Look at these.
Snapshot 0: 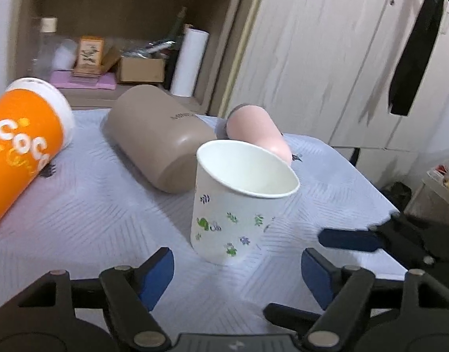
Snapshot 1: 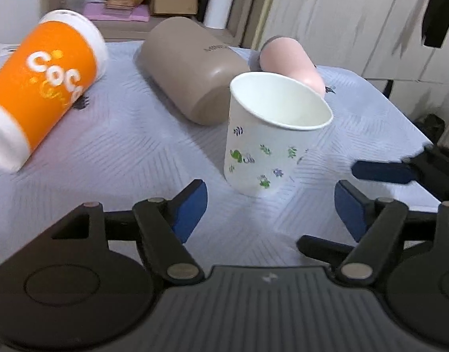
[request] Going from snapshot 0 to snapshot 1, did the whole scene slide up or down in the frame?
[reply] up
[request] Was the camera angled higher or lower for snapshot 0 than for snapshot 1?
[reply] higher
